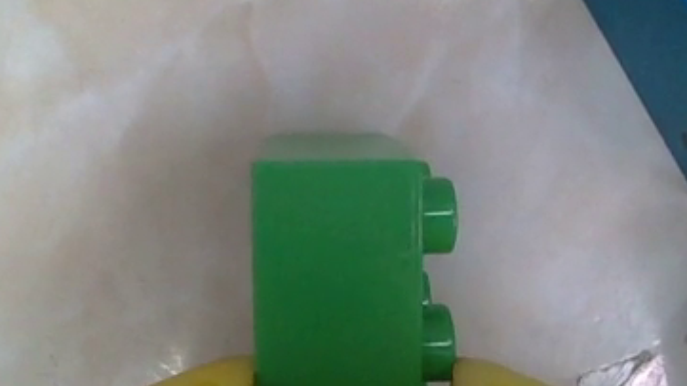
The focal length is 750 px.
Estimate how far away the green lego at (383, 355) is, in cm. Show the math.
Physical size ~ 2.3 cm
Endpoints: (254, 355), (453, 355)
Size in the image = 453 - 254 = 199 px
Depth = focal length * physical size / size in the image = 750 * 2.3 / 199 = 8.7 cm
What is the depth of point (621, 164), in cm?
11.5
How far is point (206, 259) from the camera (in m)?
0.12
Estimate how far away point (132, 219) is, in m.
0.12
